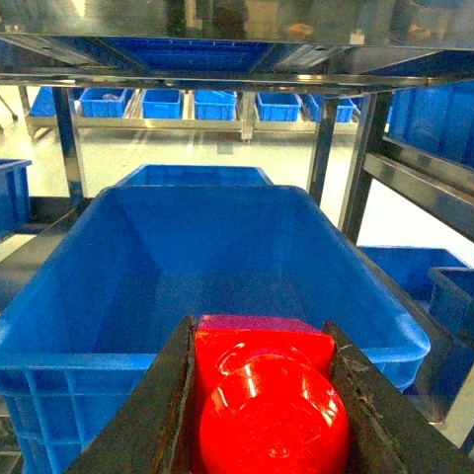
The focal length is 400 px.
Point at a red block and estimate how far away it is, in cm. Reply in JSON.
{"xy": [271, 415], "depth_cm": 6.8}
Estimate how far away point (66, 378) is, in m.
0.254
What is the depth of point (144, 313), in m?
0.610
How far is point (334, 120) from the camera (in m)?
1.044
